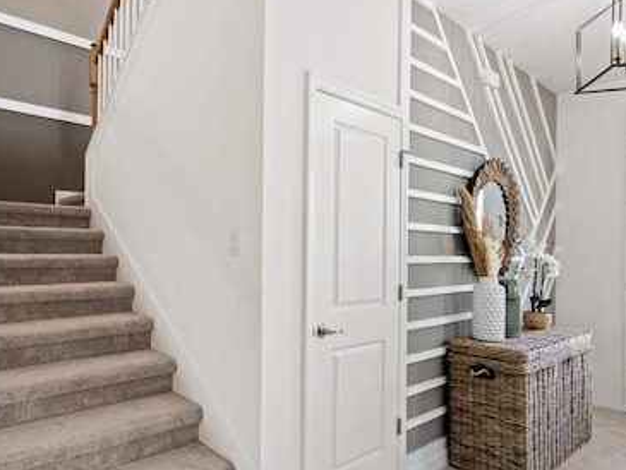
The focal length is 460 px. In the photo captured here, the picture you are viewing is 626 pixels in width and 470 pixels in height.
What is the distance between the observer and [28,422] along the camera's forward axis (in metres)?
1.78

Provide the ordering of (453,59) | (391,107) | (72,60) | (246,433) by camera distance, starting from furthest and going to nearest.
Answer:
(72,60) → (453,59) → (391,107) → (246,433)

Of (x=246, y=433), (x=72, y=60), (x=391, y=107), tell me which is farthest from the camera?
(x=72, y=60)

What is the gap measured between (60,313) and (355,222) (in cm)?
169

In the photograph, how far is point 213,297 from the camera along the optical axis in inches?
84.1

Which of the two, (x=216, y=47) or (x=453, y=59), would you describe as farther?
(x=453, y=59)

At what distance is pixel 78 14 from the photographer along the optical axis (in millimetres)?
4208

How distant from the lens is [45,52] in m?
4.02

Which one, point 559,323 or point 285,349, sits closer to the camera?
point 285,349

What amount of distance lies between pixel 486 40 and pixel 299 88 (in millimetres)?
2078

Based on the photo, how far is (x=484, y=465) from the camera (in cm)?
284

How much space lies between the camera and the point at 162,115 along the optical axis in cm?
256

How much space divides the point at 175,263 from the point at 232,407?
0.82 m

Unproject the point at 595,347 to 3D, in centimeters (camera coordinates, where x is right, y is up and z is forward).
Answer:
(238, -99, 450)

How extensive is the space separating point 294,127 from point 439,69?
1486 millimetres

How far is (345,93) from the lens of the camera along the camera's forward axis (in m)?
2.36

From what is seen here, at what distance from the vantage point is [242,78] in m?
2.05

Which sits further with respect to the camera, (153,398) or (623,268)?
(623,268)

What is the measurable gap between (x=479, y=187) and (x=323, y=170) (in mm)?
1563

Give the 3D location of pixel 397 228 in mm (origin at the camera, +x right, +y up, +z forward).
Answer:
(433, 27, 2685)

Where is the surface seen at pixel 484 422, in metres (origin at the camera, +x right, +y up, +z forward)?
(0.96, -1.09, 2.86)

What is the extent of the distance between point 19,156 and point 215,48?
8.88 ft

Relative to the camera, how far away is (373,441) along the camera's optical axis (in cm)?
247
